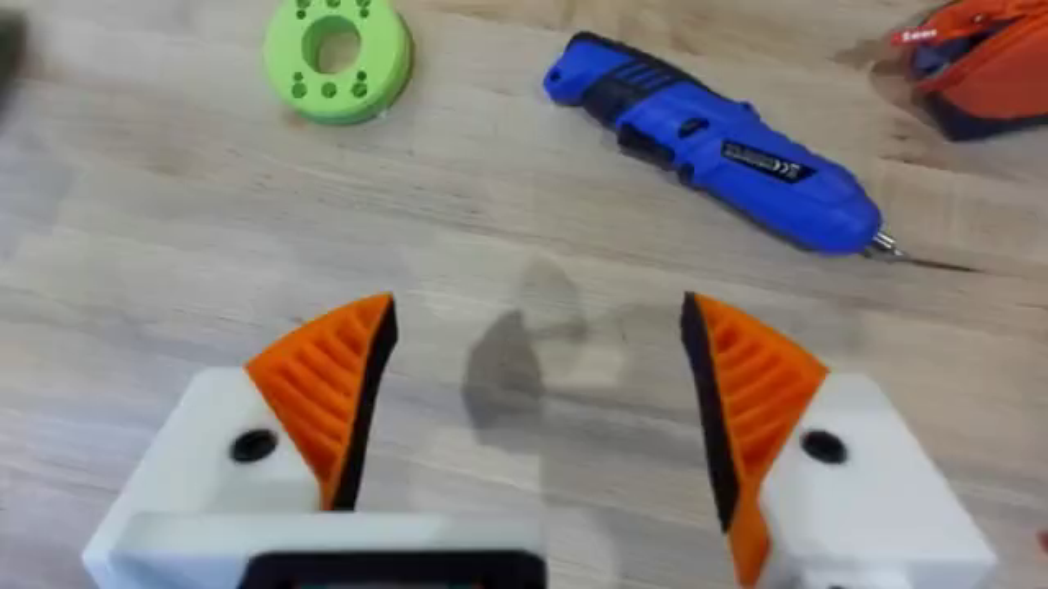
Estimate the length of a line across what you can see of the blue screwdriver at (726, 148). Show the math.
Real size ≈ 25.9 cm
Edges: (560, 58), (946, 269)
Size in the image = sqrt((946 - 560)^2 + (269 - 58)^2) = 440 px
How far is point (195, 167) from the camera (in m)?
0.389
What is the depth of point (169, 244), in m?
0.386
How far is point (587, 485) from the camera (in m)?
0.359
